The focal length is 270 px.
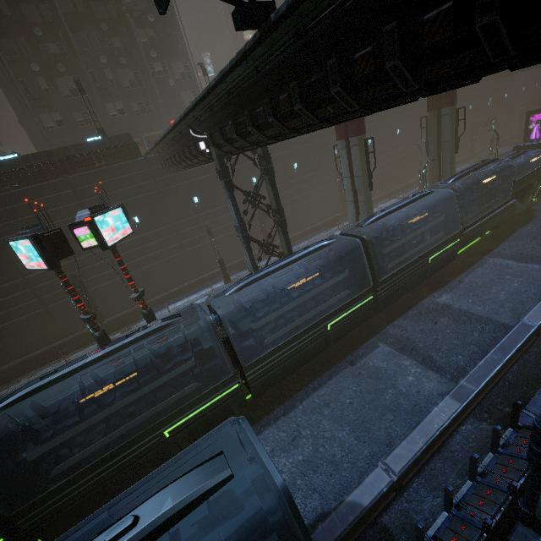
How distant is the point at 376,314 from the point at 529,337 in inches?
257

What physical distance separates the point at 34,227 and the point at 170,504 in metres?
11.7

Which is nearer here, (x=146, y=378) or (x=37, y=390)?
(x=37, y=390)

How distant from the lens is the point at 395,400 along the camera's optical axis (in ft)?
38.6

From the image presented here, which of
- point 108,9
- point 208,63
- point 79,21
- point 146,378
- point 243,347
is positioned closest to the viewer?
point 146,378

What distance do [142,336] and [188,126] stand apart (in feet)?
33.4

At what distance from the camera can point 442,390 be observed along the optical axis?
11586 millimetres

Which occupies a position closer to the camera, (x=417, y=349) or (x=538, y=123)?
(x=417, y=349)

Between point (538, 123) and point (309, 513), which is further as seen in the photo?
point (538, 123)

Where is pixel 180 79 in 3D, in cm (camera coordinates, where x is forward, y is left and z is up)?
(3288, 1094, 2317)

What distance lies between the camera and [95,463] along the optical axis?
9.20m

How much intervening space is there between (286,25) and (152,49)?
3324 cm

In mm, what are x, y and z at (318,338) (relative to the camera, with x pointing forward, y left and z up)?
(13312, -2350, -3349)

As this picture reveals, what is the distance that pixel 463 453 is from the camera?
9.15 metres

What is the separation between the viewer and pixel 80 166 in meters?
21.6

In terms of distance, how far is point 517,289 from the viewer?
52.1ft

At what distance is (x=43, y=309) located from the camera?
22031mm

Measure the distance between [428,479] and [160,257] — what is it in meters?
24.3

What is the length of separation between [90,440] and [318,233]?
2567cm

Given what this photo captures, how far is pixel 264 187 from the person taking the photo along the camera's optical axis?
96.6 ft

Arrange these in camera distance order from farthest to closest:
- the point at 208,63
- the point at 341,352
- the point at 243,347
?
1. the point at 208,63
2. the point at 341,352
3. the point at 243,347

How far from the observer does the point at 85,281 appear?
2305 centimetres

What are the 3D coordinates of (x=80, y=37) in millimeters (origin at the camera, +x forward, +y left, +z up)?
(26562, 18635, 22869)
